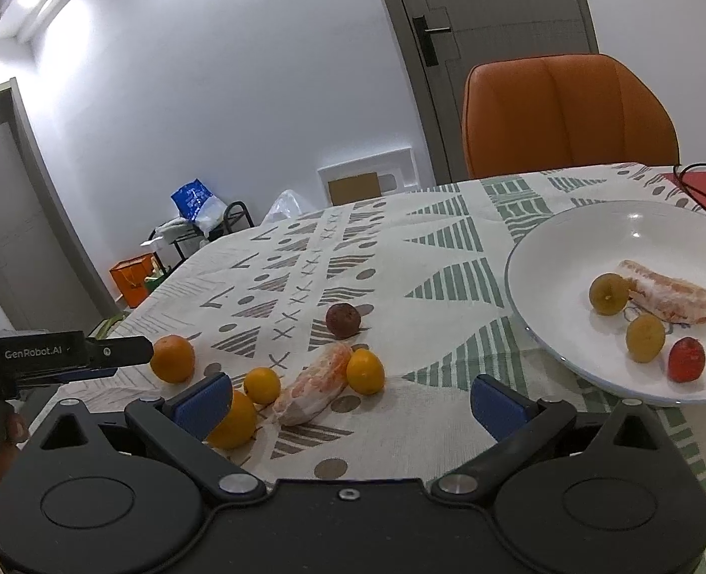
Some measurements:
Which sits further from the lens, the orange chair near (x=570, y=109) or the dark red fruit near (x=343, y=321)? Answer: the orange chair
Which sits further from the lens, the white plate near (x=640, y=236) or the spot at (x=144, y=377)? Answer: the spot at (x=144, y=377)
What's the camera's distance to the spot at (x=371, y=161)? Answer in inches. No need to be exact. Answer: 65 inches
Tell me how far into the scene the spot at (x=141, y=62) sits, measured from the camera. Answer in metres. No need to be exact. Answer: 1.57 metres
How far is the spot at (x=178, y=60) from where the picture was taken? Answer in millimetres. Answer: 1547 millimetres
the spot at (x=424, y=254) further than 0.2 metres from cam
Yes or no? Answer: yes
